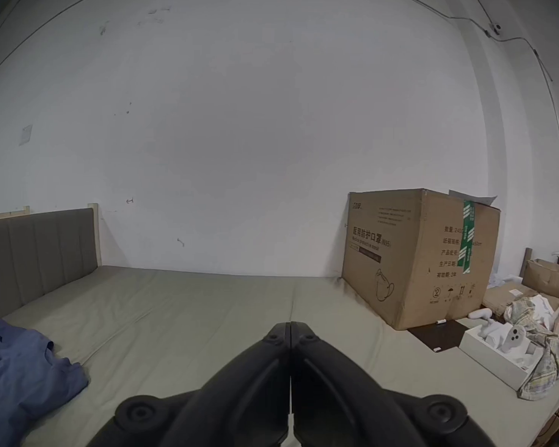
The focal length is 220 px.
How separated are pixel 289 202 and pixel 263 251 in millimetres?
300

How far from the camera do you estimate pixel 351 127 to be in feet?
3.715

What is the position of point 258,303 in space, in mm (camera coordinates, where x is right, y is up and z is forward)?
(-83, -315, 804)

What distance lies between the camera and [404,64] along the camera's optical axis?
1087 mm

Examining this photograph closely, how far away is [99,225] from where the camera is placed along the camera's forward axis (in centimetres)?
103.2

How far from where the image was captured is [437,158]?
1.178m

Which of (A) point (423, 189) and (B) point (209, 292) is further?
(B) point (209, 292)

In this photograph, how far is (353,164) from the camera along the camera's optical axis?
3.804 feet

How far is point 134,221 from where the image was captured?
106.4cm

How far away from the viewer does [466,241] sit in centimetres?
60.0

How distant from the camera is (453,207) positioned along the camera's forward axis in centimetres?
58.6

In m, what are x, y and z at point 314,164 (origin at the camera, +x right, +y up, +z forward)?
(0.192, 0.324, 1.144)

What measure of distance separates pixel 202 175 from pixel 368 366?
1104 millimetres

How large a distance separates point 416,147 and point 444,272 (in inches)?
36.51

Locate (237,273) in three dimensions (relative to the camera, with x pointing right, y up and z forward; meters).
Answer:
(-0.235, -0.273, 1.153)

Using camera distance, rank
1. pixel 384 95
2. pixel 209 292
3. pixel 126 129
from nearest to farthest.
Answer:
pixel 209 292
pixel 126 129
pixel 384 95

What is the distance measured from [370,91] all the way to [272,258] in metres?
1.182

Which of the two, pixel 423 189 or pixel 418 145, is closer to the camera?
pixel 423 189

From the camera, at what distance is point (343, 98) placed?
110.9 cm

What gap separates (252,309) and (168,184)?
0.801 meters

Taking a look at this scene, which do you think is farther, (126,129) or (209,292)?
(126,129)

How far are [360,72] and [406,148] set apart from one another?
568mm

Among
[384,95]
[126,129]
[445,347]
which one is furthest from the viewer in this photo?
[384,95]
